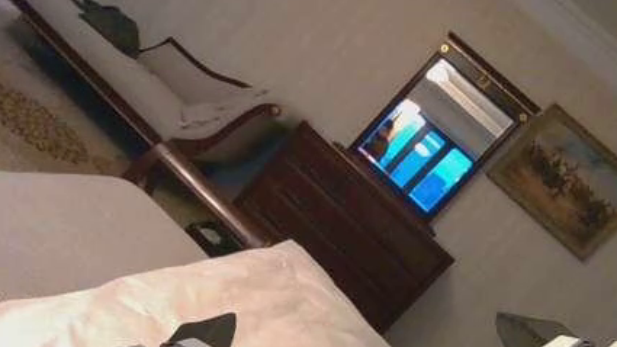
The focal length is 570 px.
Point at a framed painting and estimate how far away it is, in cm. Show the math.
Location: (569, 182)
Endpoints: (531, 217), (599, 141)
Apparent span = √((599 − 531)² + (217 − 141)²) = 102 px
Physical span ≈ 61.3 cm
Depth = focal length × physical span / apparent span = 570 × 61.3 / 102 = 342.6 cm
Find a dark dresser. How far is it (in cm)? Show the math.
Location: (341, 221)
Endpoints: (267, 161), (420, 295)
Apparent span = √((420 − 267)² + (295 − 161)²) = 203 px
Physical span ≈ 113.3 cm
Depth = focal length × physical span / apparent span = 570 × 113.3 / 203 = 318.1 cm
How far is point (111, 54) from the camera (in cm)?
326.0
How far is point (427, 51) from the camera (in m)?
3.616
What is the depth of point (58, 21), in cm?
321.9
